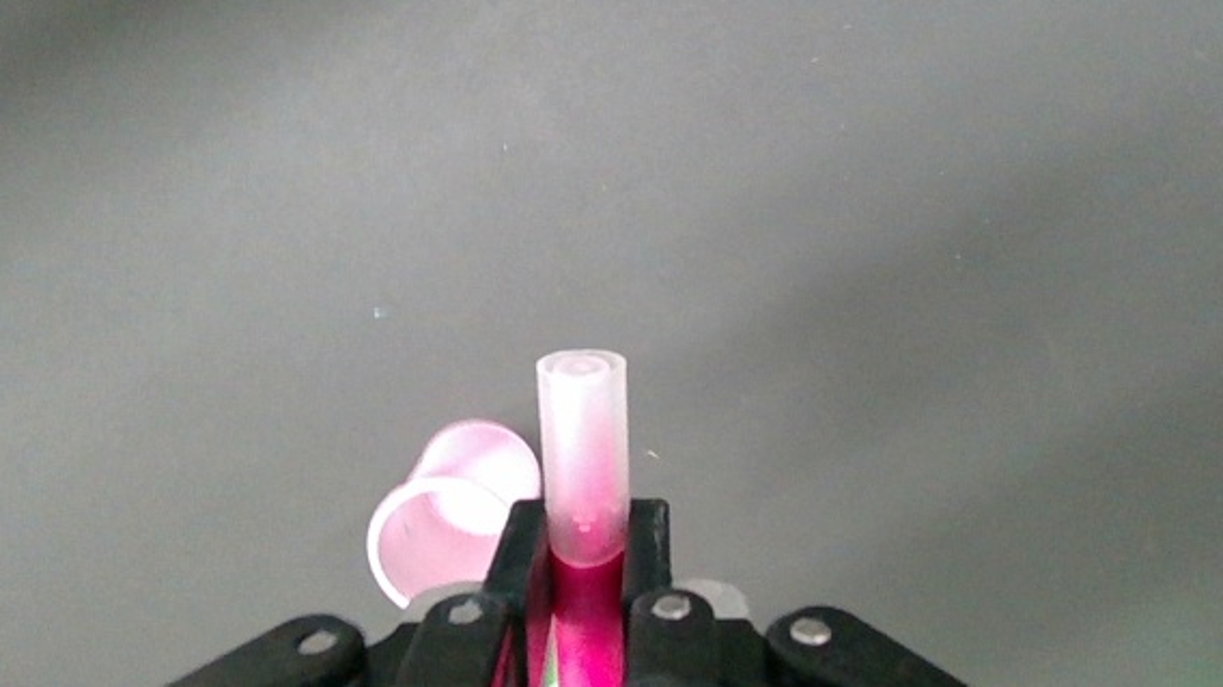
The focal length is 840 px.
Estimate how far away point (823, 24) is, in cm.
50.6
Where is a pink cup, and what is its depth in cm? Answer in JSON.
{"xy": [438, 524], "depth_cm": 53.2}
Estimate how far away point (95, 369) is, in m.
0.557
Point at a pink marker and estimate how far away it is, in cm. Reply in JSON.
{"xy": [582, 384], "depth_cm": 14.0}
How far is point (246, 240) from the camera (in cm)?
53.8
